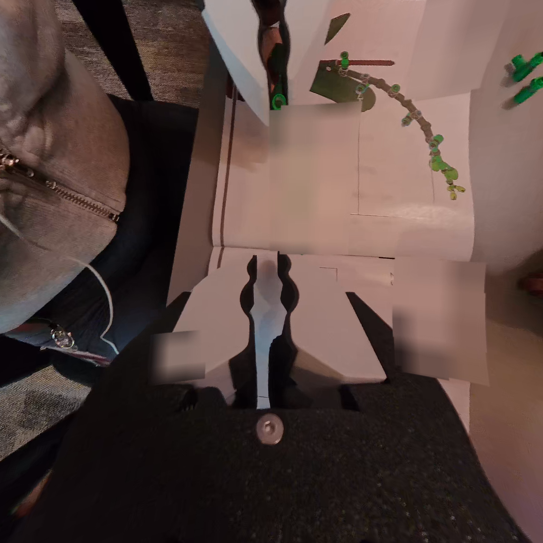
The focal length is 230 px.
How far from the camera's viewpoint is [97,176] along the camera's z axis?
0.610 feet

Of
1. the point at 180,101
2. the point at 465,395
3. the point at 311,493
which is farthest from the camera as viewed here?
the point at 180,101

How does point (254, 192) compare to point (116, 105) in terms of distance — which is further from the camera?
point (116, 105)

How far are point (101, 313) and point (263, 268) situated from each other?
0.755 feet

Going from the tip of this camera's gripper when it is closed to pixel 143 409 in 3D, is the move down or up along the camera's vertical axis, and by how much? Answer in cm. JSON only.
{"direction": "down", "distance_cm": 4.4}

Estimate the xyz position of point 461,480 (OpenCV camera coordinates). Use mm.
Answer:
(38, 42, 45)

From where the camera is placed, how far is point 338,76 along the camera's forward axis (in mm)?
168

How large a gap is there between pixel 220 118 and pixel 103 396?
182mm

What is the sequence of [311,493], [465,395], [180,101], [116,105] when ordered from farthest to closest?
[180,101] > [116,105] > [465,395] > [311,493]

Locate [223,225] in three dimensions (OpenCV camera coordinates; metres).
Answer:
(-0.034, -0.032, 0.161)

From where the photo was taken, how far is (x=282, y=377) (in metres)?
0.148

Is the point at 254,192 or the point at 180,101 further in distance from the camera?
the point at 180,101

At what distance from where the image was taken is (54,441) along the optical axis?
280mm

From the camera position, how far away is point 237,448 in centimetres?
4.6

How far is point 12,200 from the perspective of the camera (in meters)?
0.140

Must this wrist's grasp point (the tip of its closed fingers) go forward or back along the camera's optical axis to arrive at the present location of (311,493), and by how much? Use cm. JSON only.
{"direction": "back", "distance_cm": 10.2}

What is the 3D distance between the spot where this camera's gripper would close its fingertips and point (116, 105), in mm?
312

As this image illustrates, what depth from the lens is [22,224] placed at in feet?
0.497

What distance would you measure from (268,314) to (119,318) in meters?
0.215

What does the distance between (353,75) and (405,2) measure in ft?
0.231

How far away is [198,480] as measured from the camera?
42 mm

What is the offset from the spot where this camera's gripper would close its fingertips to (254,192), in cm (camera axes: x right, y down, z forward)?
(-1.1, -4.6, 1.9)

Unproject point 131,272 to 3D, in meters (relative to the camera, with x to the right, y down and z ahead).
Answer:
(-0.164, 0.001, 0.267)

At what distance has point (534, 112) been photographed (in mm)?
162

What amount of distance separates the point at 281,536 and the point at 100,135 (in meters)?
0.264

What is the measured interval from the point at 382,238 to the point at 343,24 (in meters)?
0.165

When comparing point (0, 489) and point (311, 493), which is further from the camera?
point (0, 489)
